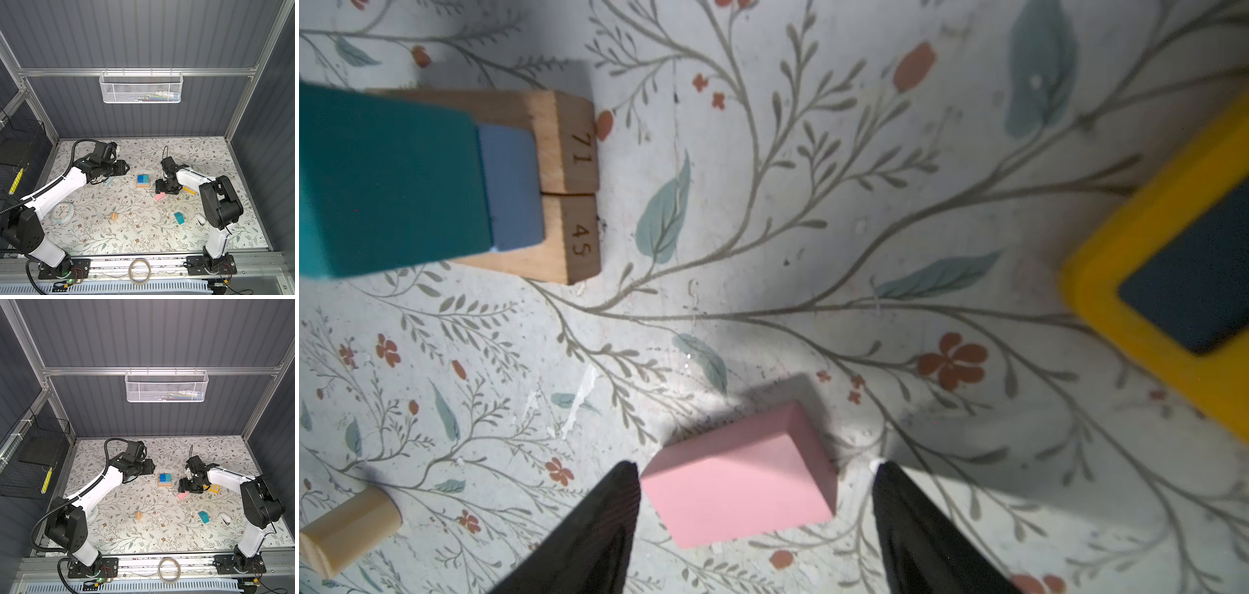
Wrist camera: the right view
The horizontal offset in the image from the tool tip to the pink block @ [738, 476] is 0.5 cm to the left.
